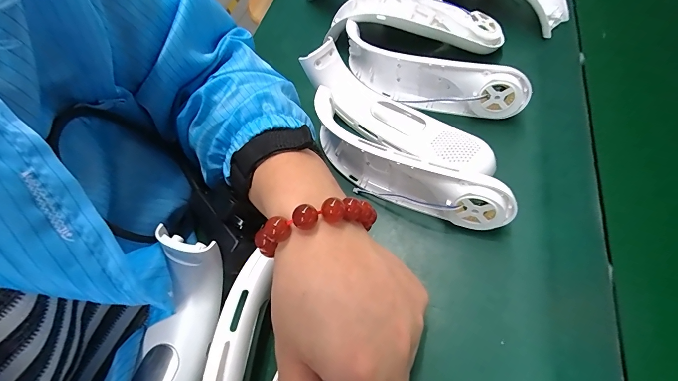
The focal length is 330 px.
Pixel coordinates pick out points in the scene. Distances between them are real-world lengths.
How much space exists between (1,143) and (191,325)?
164 mm

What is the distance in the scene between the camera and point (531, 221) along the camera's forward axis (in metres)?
0.27

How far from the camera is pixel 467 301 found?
0.804ft

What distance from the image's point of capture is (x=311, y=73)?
32.8 centimetres

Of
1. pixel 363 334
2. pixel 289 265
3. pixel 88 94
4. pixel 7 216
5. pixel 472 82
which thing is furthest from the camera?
pixel 472 82

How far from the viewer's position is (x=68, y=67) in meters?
0.18

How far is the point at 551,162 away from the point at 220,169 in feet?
0.92

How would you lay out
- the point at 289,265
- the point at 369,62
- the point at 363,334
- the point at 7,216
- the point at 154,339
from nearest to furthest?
the point at 7,216
the point at 363,334
the point at 289,265
the point at 154,339
the point at 369,62

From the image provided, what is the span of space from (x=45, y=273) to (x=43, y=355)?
88 millimetres

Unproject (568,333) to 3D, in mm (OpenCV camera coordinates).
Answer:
(157, 98, 221)

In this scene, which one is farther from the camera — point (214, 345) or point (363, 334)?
point (214, 345)

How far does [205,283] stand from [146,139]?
12.4cm

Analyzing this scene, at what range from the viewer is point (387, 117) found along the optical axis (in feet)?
1.07

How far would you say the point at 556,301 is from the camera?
23.3 centimetres

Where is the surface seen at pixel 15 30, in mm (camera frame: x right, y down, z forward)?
(-128, -64, 139)

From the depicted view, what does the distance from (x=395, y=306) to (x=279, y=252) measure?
0.07 m

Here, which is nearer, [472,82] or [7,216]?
[7,216]

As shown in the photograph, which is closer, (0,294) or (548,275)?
(0,294)

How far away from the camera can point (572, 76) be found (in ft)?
1.10

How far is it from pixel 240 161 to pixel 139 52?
95mm

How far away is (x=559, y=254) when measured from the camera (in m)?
0.25

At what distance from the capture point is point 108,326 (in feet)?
0.82

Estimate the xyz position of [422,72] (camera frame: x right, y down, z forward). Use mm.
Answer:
(81, -114, 319)
